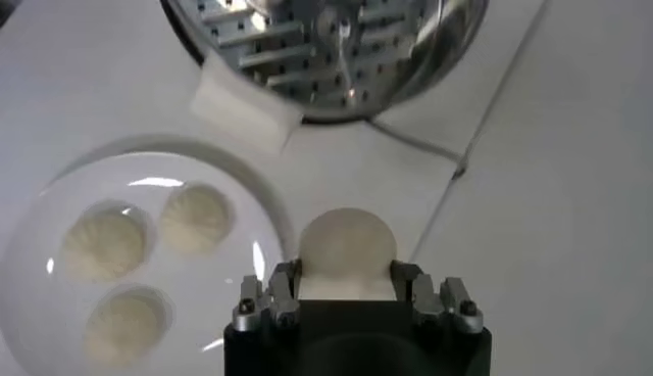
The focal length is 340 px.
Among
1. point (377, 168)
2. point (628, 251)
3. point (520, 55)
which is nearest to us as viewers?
point (377, 168)

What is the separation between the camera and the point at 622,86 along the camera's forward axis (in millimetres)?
645

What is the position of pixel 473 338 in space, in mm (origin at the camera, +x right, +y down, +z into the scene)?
(60, 61, 141)

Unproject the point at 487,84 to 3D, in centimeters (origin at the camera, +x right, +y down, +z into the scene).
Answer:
(26.2, -17.9, 56.2)

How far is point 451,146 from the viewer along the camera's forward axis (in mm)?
547

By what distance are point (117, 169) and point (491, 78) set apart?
57.0cm

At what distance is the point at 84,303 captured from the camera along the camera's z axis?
403 mm

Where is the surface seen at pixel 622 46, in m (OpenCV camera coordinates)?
(0.557, -0.276, 0.640)

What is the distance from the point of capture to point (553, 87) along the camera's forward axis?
0.598 metres

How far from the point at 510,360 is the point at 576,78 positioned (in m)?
0.524

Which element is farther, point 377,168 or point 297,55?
point 377,168

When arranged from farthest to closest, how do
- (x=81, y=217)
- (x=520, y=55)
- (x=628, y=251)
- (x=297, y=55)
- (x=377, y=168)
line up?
1. (x=628, y=251)
2. (x=520, y=55)
3. (x=377, y=168)
4. (x=81, y=217)
5. (x=297, y=55)

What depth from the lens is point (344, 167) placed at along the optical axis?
495 mm

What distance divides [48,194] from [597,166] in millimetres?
865

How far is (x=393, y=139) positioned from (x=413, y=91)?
0.691 ft

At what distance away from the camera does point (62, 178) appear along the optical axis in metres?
0.376

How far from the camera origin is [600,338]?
2.156 ft

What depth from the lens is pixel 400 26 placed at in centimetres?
33.5

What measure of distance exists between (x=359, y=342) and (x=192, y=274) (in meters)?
0.362

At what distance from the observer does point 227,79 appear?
0.859 ft

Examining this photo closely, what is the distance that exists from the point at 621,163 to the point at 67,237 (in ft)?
2.989

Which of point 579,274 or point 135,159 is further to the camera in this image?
point 579,274
